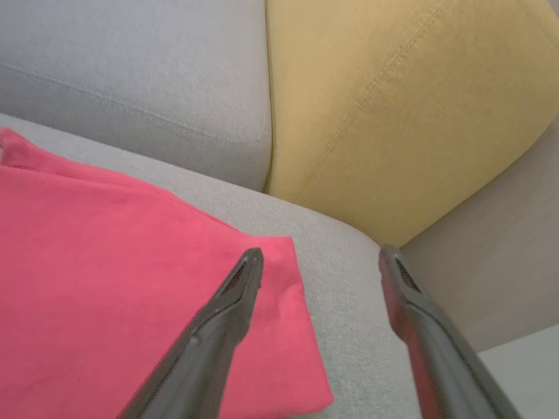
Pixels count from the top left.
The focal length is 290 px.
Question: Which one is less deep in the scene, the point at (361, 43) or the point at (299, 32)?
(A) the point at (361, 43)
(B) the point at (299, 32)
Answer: (A) the point at (361, 43)

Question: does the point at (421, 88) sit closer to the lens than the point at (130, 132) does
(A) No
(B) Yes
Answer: (B) Yes

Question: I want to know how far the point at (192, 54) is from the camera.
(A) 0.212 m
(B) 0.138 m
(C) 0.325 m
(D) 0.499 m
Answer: (D) 0.499 m

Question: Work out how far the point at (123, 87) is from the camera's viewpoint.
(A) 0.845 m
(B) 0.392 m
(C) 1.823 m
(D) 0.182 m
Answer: (B) 0.392 m

